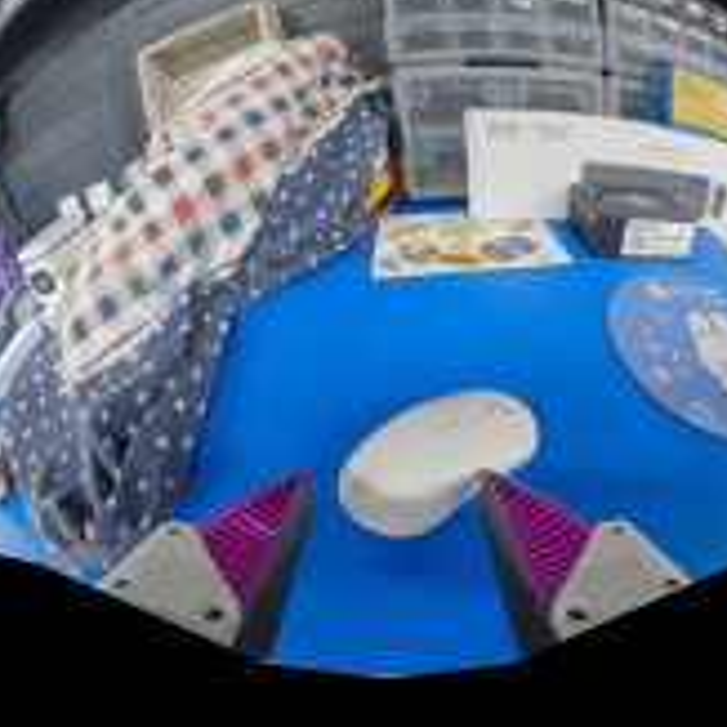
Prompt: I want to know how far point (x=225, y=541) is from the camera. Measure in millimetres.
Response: 103 millimetres

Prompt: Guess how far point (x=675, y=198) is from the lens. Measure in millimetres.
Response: 353 millimetres

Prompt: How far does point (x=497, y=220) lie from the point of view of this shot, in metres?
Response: 0.434 metres

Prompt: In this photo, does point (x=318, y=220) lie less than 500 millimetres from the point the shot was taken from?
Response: Yes

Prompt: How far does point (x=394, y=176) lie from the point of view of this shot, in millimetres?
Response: 469 millimetres

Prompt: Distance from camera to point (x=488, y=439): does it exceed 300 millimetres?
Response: No

